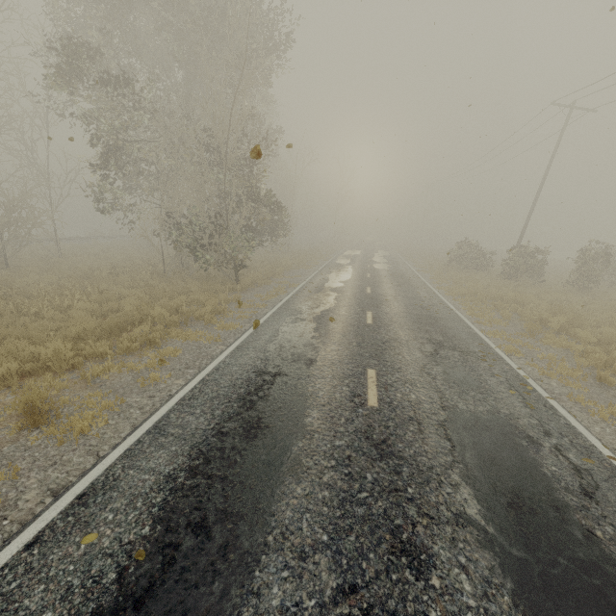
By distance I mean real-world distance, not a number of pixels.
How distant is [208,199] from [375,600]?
56.8 ft

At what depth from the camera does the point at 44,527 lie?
10.8ft

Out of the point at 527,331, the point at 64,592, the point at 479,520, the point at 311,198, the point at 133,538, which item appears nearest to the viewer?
the point at 64,592

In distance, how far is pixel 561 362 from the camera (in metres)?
8.55

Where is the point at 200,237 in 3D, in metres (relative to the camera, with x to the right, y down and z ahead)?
(-5.67, -3.74, 16.28)

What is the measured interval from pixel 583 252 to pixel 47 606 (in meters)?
25.0

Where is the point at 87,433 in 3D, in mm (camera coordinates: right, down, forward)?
(-3541, 2014, 4938)

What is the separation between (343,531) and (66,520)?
303 centimetres

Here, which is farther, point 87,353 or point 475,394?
point 87,353

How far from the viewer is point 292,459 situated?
4.26 m

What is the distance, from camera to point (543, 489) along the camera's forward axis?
13.1 ft

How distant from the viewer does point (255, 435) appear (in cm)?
473

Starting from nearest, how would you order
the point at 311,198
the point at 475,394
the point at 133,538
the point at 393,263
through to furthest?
the point at 133,538 → the point at 475,394 → the point at 393,263 → the point at 311,198

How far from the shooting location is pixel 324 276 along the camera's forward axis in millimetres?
19578

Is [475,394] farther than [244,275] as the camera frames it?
No

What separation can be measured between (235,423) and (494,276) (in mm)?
22991

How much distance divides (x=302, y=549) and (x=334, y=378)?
3.62m

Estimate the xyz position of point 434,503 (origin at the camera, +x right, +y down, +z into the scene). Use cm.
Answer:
(151, 233, 367)

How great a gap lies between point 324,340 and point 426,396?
11.0 feet

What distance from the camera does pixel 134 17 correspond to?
13.7 meters

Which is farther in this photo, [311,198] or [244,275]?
[311,198]

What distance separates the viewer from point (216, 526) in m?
3.30
